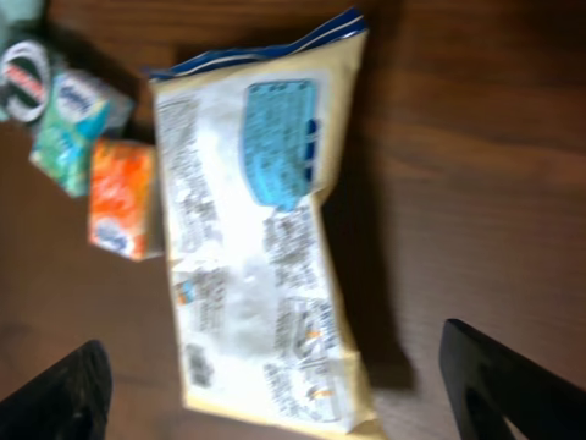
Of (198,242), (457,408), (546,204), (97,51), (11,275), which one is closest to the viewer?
(457,408)

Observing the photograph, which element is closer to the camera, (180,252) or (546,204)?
(546,204)

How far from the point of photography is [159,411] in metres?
0.301

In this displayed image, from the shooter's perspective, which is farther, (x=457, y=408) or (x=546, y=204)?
(x=546, y=204)

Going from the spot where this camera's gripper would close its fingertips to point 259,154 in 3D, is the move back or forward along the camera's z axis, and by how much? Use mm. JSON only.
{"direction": "forward", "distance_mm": 85}

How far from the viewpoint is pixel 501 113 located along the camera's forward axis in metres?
0.189

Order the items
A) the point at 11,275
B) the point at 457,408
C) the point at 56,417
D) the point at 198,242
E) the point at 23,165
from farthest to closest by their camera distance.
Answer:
the point at 11,275 → the point at 23,165 → the point at 198,242 → the point at 457,408 → the point at 56,417

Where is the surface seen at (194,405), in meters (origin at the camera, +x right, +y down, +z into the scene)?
(-0.061, 0.114, 0.239)

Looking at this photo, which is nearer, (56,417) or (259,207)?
(56,417)

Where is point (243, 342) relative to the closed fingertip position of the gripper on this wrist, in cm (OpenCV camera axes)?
(-1.9, 3.1, 11.4)

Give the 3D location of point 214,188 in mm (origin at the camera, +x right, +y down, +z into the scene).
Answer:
(-41, -16, 201)

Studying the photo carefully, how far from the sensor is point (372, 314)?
0.743ft

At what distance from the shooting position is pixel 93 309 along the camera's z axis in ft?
1.019

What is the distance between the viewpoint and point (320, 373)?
19.2 cm

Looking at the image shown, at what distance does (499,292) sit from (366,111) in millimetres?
112

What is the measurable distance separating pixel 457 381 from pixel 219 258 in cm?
14.4

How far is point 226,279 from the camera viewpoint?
0.210m

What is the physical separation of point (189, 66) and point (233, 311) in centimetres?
13.3

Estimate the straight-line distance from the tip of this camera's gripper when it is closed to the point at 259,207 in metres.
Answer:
0.104

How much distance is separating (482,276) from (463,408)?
0.128 m

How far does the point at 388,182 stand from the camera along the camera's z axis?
0.695ft

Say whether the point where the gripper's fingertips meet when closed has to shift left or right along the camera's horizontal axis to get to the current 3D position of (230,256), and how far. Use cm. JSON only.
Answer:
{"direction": "left", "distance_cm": 2.6}

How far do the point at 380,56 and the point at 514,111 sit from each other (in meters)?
0.068

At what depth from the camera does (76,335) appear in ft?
1.064

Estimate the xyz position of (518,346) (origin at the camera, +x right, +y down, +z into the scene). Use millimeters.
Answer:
(110, 62, 202)

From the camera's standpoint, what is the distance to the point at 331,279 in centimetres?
18.1

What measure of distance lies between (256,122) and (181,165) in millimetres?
56
